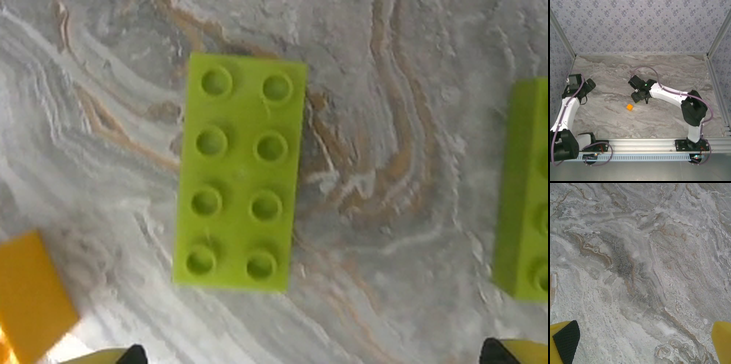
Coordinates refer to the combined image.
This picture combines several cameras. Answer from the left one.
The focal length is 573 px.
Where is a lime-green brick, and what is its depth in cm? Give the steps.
Pixel: (240, 169)
Edge pixels: (229, 287), (248, 57)
Size in the image = √((248 − 229)² + (287 − 57)²) = 231 px
True size ≈ 6.3 cm
Depth = focal length × true size / size in the image = 573 × 6.3 / 231 = 15.6 cm
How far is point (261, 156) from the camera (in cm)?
15.4
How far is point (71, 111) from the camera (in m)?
0.171
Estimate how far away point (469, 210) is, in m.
0.178
